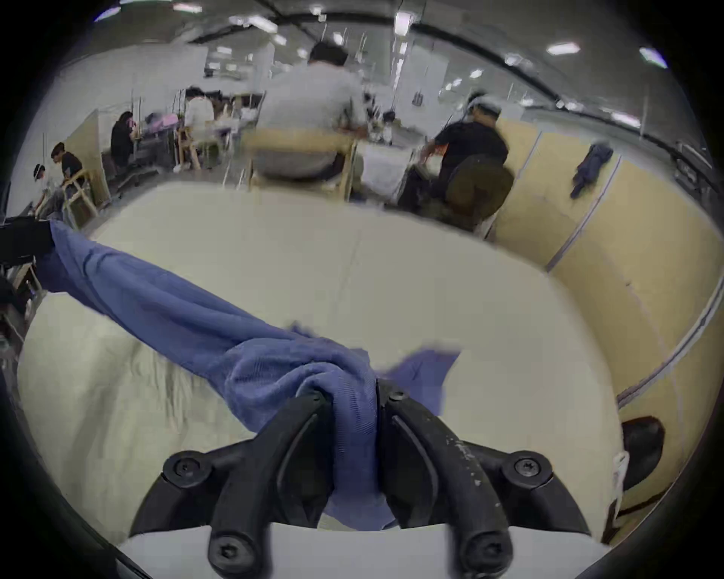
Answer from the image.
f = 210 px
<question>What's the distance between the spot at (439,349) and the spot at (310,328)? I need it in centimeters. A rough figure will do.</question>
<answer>Roughly 21 cm.</answer>
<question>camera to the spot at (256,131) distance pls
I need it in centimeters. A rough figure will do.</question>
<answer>Roughly 64 cm.</answer>
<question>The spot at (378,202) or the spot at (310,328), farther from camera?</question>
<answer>The spot at (378,202).</answer>
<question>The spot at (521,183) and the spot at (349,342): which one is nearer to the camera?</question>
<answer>The spot at (349,342).</answer>
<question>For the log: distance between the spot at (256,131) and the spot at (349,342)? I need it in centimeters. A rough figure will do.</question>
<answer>Roughly 89 cm.</answer>
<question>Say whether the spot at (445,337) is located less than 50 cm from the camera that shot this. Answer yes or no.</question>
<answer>Yes.</answer>
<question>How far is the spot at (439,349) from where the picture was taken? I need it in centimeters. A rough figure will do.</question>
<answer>Roughly 33 cm.</answer>
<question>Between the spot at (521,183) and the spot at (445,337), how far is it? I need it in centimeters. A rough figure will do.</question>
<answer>Roughly 207 cm.</answer>
